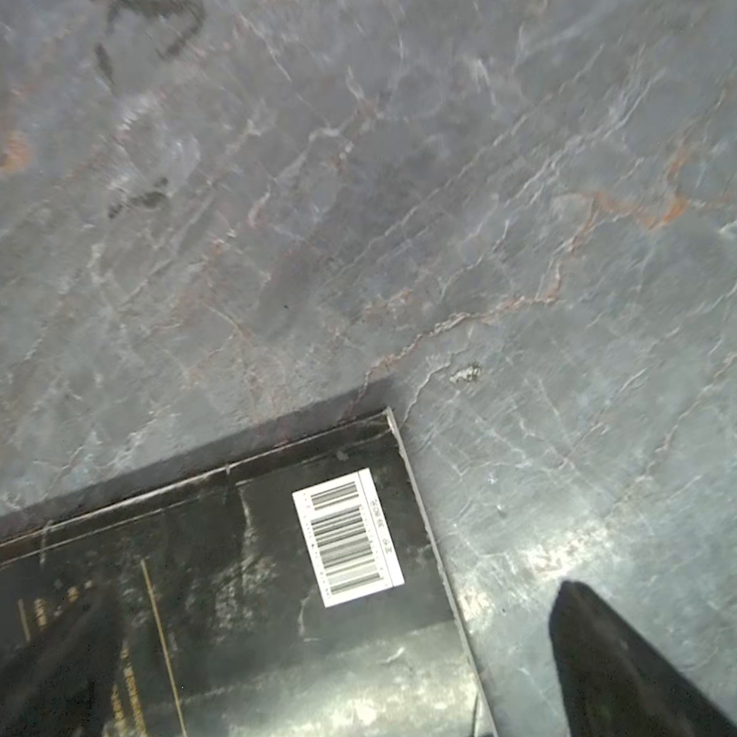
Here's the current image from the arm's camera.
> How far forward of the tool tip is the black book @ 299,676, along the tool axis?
About 4.7 centimetres, forward only.
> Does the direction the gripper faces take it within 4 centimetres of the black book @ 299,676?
Nope.
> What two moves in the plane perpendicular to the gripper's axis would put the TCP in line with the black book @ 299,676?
Move 1.1 centimetres to the left and 9.9 centimetres down.
